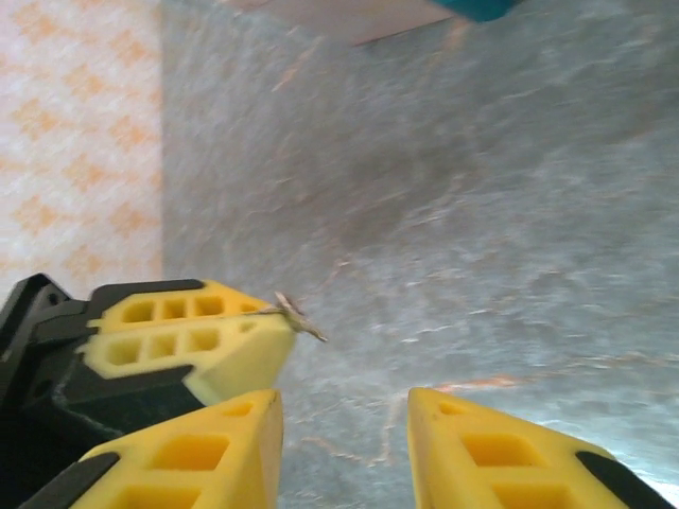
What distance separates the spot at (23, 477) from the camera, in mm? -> approx. 115 millimetres
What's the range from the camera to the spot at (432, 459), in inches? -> approx. 2.7 inches
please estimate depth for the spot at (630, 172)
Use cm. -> approx. 14.5 centimetres
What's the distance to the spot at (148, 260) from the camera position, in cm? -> approx. 71.5 centimetres
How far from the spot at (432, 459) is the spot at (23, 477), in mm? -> approx. 117 millimetres
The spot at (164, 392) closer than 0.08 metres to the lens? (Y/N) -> N
